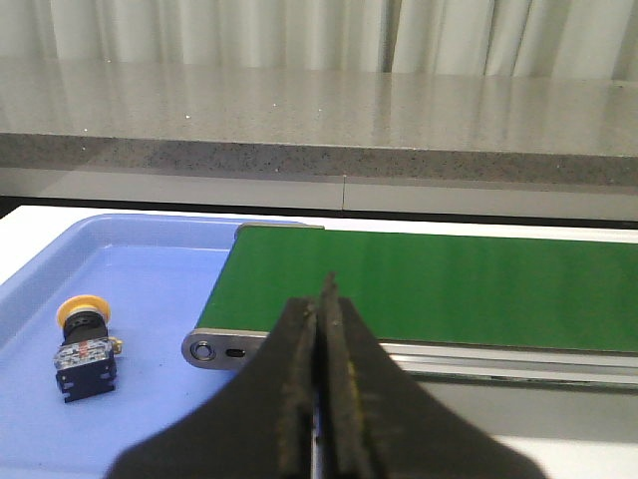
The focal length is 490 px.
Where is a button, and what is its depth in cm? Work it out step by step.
Location: (83, 340)
Edges: (58, 349), (120, 349)
Apparent size = 120 - 58 = 62 px
True size ≈ 4.5 cm
Depth = focal length * true size / apparent size = 490 * 4.5 / 62 = 35.6 cm
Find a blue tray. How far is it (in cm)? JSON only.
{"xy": [151, 259], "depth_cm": 51.3}
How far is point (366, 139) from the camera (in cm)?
61.4
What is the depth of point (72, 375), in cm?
32.9
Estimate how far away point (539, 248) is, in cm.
41.7
